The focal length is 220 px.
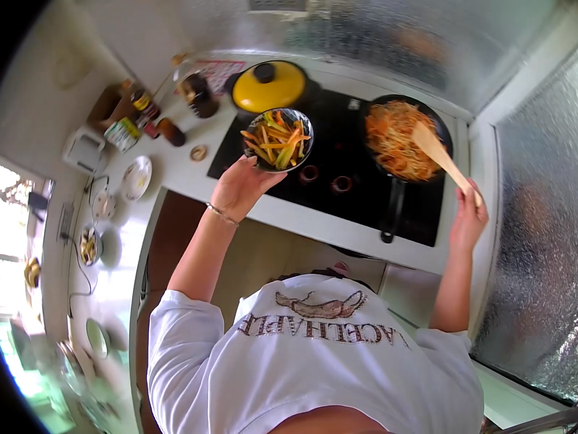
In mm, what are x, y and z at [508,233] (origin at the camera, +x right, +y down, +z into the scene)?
(519, 41, 335)

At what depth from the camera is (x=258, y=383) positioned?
0.167 meters

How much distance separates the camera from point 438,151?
13.17 inches

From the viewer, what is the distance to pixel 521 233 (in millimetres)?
289

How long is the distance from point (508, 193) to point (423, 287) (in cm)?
48.6

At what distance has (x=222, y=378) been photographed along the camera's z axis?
0.166m

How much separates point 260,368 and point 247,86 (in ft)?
1.823

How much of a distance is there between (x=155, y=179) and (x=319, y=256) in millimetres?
995

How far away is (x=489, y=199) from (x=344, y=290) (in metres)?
0.483

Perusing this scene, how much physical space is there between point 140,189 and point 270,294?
64.5 cm

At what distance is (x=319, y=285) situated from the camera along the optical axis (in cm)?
41.1

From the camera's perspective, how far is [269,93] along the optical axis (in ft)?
1.533

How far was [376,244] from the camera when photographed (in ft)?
1.858

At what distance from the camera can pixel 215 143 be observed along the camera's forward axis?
0.669 metres

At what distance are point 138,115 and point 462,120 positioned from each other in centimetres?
120.0

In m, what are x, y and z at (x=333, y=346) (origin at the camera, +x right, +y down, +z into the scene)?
(0.046, 0.148, 0.220)

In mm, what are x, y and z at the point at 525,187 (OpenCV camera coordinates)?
(550, -72, 291)

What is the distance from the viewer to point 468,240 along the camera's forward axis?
28.8 centimetres
